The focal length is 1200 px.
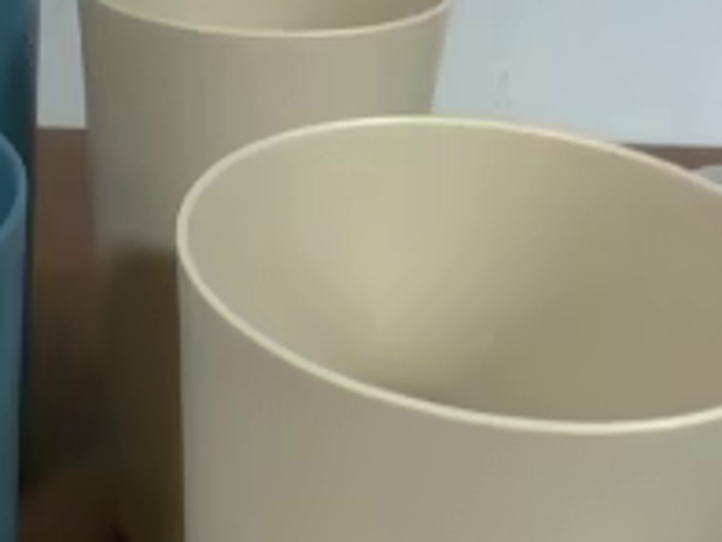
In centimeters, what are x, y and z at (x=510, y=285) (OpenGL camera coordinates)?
(2.5, -0.3, -22.2)

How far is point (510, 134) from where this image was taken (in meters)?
0.212

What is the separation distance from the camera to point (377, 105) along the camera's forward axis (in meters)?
0.268

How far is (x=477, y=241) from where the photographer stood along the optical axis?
0.219 metres

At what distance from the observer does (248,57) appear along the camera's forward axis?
25.1 centimetres

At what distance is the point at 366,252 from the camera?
21.7cm

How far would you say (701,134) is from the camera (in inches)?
26.41

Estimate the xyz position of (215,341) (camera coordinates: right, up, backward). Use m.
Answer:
(-0.019, -0.009, -0.150)

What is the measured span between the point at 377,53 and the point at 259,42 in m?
0.027

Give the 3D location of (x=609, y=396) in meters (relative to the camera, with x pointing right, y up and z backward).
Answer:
(0.041, -0.021, -0.213)

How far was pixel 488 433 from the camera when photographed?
0.135m

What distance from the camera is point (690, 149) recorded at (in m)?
0.667

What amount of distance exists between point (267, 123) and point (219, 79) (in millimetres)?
14

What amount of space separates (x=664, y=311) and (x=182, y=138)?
11.3 cm

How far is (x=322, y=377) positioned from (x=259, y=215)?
0.066 m

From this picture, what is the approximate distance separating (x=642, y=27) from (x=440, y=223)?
17.83 inches

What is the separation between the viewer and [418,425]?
0.445 feet

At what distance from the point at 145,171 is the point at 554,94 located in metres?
0.411
